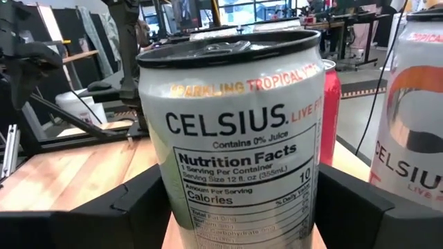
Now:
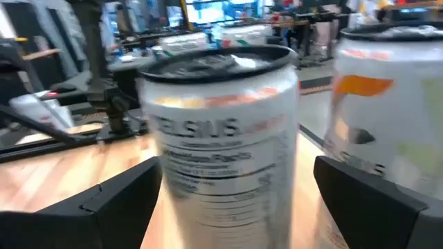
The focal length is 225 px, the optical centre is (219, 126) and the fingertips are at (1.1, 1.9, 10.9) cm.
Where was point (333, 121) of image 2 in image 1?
[388, 124]
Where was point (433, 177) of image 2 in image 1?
out of view
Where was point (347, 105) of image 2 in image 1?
[408, 104]
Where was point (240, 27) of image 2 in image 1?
[273, 22]
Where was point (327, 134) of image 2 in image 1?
[379, 140]
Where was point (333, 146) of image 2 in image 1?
[387, 155]
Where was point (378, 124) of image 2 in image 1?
out of view
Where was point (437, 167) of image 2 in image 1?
out of view
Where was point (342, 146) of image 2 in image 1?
[401, 154]
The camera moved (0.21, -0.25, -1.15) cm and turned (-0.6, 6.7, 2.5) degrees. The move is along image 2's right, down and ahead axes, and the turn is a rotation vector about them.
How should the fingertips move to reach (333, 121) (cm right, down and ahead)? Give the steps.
In image 1: (388, 124)
Lens distortion: small
Without the rotation = (388, 124) rotated by (0.6, -6.7, -2.5) degrees = (350, 116)
Parallax in x = 350 - 333 = 17 px
Pixels from centre = 350 - 219 = 131 px
Depth = (focal length * move right - pixels from centre * move ahead) / parallax = (225 * 0.21 - 131 * (-1.15)) / 17 = (47.25 - (-150.65)) / 17 = 197.9 / 17 = 11.6 cm
Right of the camera = (x - centre x) * depth / focal length = (333 - 219) * 11.6 / 225 = 5.9 cm
Down from the camera = (y - centre y) * depth / focal length = (121 - 126) * 11.6 / 225 = -0.3 cm
From the fingertips = (right, down, depth) - fingertips = (5.9, -0.3, 11.6) - (1.1, 1.9, 10.9) = (4.8, -2.2, 0.7) cm
If I closed now, would that point be between the fingertips? maybe
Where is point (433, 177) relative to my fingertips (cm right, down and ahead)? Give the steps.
In image 1: out of view, so can't triangulate
Depth by eye ~ 9.2 cm
Right of the camera = (x - centre x) * depth / focal length = (433 - 219) * 9.2 / 225 = 8.8 cm
Down from the camera = (y - centre y) * depth / focal length = (177 - 126) * 9.2 / 225 = 2.1 cm
From the fingertips = (right, down, depth) - fingertips = (8.8, 2.1, 9.2) - (1.1, 1.9, 10.9) = (7.7, 0.2, -1.7) cm
If I closed now, would that point be between the fingertips? no
